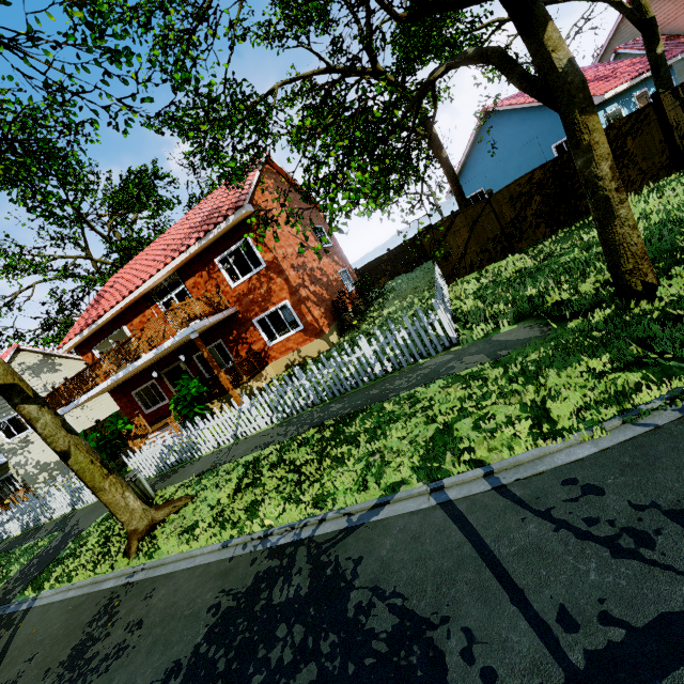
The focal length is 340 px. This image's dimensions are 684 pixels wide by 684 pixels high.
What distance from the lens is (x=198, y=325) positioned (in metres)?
12.8

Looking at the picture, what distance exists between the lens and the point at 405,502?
4332mm

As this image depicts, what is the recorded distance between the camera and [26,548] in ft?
40.6

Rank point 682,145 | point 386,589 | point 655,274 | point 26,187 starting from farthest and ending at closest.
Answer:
point 682,145 > point 26,187 > point 655,274 > point 386,589

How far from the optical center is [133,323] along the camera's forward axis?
1698 cm

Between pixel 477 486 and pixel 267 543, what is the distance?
3208 mm

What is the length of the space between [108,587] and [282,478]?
3.94m

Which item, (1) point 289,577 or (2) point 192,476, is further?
(2) point 192,476

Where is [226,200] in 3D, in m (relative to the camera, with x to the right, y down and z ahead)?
(-5.01, -6.12, 14.79)

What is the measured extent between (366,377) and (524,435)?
4801mm

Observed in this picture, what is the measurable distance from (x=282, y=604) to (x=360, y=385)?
5423mm

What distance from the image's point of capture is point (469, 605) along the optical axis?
2811 mm

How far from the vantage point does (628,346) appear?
14.9 feet

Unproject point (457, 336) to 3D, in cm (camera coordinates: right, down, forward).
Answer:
(278, -14, 820)

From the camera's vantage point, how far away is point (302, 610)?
364cm

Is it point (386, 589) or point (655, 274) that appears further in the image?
point (655, 274)

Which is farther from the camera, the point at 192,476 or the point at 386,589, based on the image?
the point at 192,476

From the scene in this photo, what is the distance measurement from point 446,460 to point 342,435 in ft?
8.69

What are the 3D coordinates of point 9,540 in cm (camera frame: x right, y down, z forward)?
(-1523, 907, 1564)

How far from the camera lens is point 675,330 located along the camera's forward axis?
14.4 ft

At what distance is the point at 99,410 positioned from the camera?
26.0 meters

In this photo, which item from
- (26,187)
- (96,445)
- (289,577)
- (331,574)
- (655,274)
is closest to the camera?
(331,574)

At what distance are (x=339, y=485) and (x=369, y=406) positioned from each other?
224cm
